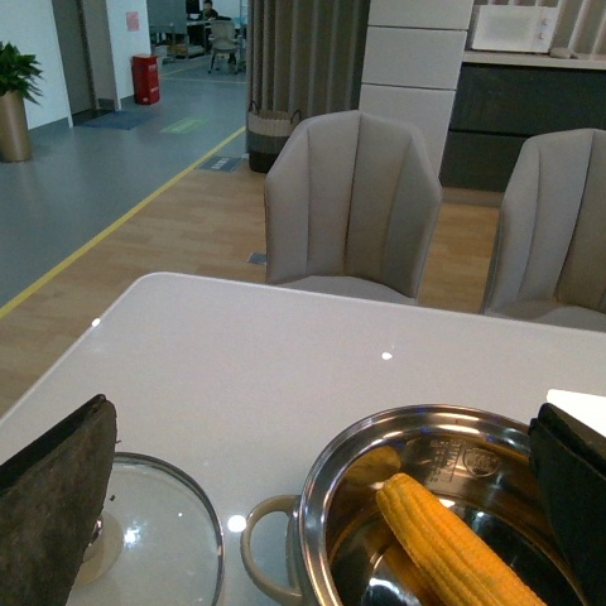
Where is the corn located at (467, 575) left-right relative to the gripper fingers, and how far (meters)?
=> 0.119 meters to the right or so.
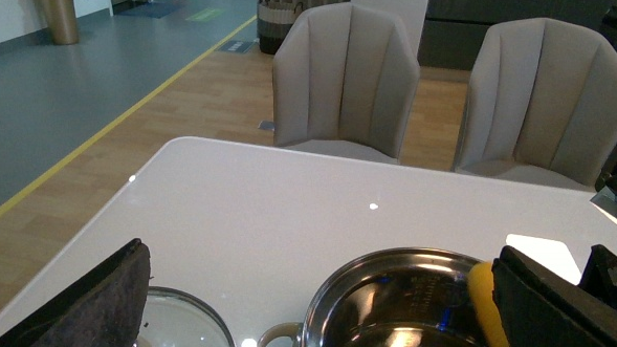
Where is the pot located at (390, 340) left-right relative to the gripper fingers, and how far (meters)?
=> 0.095 meters to the right or so.
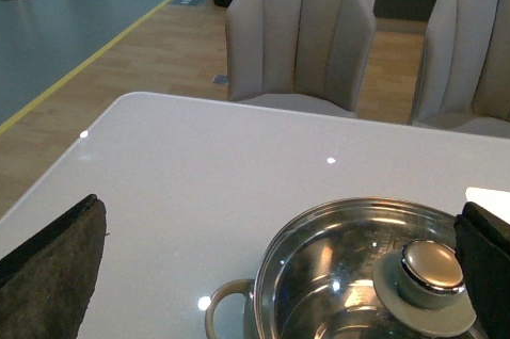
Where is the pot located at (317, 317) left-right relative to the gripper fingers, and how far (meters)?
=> 0.062 meters to the right or so.
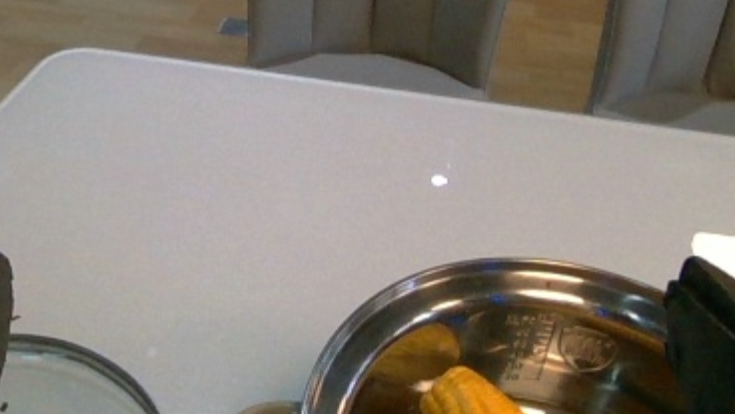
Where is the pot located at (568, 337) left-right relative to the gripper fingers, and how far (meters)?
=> 0.143 meters to the right or so.
